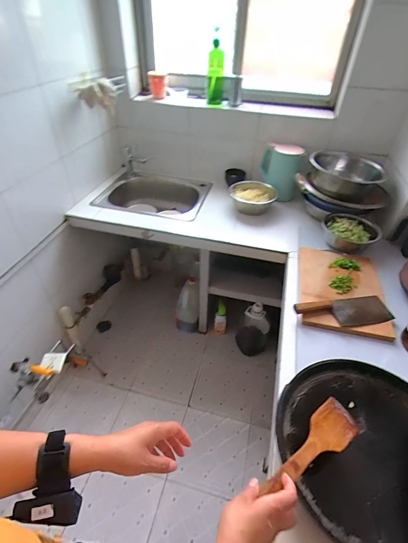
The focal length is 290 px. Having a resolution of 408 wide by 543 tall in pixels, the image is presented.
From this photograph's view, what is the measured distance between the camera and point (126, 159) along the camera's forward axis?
1478mm

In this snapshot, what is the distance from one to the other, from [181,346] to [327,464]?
3.547 feet

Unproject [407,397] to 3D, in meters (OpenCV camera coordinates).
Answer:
(0.428, 0.264, 0.613)

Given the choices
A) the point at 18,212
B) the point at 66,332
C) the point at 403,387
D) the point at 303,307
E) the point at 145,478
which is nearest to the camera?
the point at 403,387

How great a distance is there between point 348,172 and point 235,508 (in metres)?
1.179

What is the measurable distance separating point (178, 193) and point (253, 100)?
21.72 inches

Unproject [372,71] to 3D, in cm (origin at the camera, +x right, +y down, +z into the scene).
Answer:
(61.3, -72.9, 106.0)

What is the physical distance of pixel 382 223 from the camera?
42.80 inches

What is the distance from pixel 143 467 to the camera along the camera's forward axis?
1.266 ft

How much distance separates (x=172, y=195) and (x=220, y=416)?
3.637 feet

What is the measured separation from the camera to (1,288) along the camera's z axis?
995mm

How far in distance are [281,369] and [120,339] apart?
1.089 metres

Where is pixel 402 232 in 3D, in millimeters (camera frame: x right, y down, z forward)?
(718, -141, 1054)

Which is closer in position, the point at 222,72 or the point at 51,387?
the point at 222,72

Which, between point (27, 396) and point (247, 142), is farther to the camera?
point (247, 142)

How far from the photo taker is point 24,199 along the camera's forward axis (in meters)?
1.006

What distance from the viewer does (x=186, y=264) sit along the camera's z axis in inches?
72.95

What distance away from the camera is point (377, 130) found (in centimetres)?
123.7

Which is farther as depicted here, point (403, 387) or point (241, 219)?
point (241, 219)

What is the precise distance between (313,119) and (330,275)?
0.713 m

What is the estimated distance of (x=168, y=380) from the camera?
4.743ft

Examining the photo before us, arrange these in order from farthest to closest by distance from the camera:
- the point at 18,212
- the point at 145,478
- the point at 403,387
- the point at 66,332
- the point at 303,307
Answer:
1. the point at 66,332
2. the point at 145,478
3. the point at 18,212
4. the point at 303,307
5. the point at 403,387

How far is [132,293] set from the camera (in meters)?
1.742
